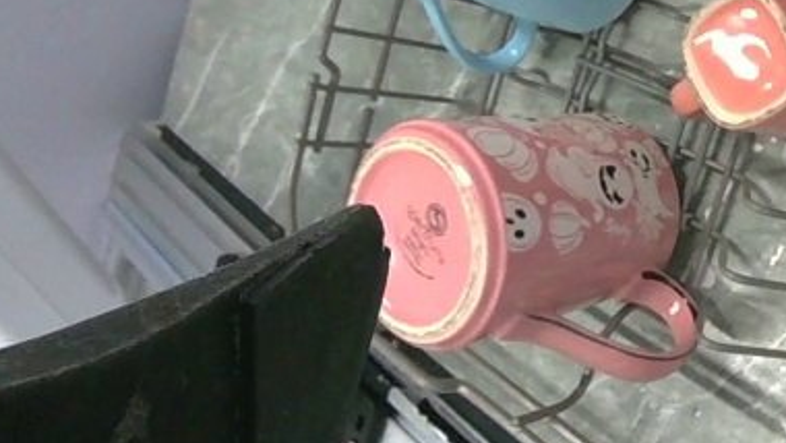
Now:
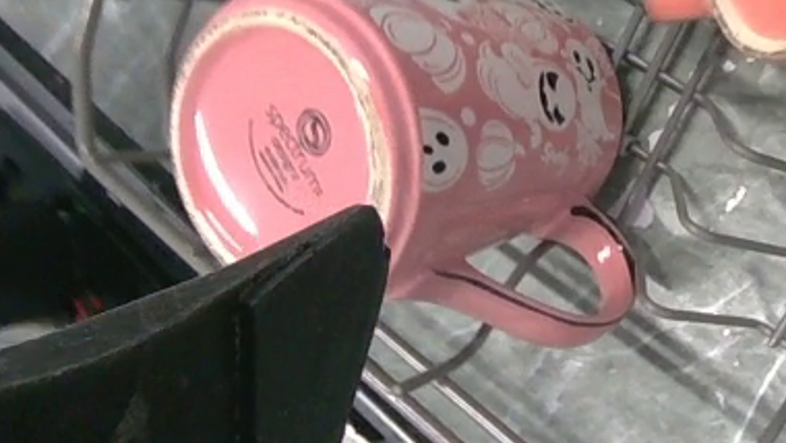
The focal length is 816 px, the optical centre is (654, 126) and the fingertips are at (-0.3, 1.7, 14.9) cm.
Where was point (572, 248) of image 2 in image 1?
[648, 307]
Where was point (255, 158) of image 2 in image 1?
[400, 244]
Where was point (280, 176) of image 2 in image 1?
[417, 255]
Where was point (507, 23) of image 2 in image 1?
[574, 132]
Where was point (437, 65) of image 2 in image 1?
[515, 163]
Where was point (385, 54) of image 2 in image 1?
[477, 158]
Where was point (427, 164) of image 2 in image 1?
[509, 232]
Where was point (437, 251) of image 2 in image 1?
[527, 300]
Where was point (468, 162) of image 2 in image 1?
[542, 231]
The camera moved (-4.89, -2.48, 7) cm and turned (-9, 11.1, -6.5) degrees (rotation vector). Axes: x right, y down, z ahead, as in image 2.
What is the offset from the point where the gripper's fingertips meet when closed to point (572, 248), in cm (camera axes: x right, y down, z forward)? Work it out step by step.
In image 1: (648, 307)
Lens distortion: small
Without the rotation = (648, 307) rotated by (9, -11.1, 6.5) degrees = (476, 168)
Parallax in x = 476 - 572 = -96 px
Pixels from centre = 476 - 654 = -178 px
Depth = (focal length * move right - pixels from centre * move ahead) / parallax = (816 * (-4.89) - (-178) * 7) / (-96) = (-3990.24 - (-1246)) / (-96) = -2744.24 / (-96) = 28.6 cm
Right of the camera = (x - centre x) * depth / focal length = (572 - 654) * 28.6 / 816 = -2.9 cm
Down from the camera = (y - centre y) * depth / focal length = (248 - 126) * 28.6 / 816 = 4.3 cm
From the fingertips = (right, down, depth) - fingertips = (-2.9, 4.3, 28.6) - (-0.3, 1.7, 14.9) = (-2.6, 2.6, 13.7) cm
Would the fingertips close on that exact spot? no
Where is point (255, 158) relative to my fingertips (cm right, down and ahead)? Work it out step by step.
In image 1: (400, 244)
Lens distortion: small
Without the rotation = (400, 244) rotated by (9, -11.1, 6.5) degrees = (210, 78)
Parallax in y = 78 - 158 = -80 px
Pixels from centre = 78 - 126 = -48 px
Depth = (focal length * move down - pixels from centre * move ahead) / parallax = (816 * (-2.48) - (-48) * 7) / (-80) = (-2023.68 - (-336)) / (-80) = -1687.68 / (-80) = 21.1 cm
Right of the camera = (x - centre x) * depth / focal length = (255 - 654) * 21.1 / 816 = -10.3 cm
Down from the camera = (y - centre y) * depth / focal length = (158 - 126) * 21.1 / 816 = 0.8 cm
From the fingertips = (right, down, depth) - fingertips = (-10.3, 0.8, 21.1) - (-0.3, 1.7, 14.9) = (-10.0, -0.9, 6.2) cm
Would the fingertips close on that exact spot? no
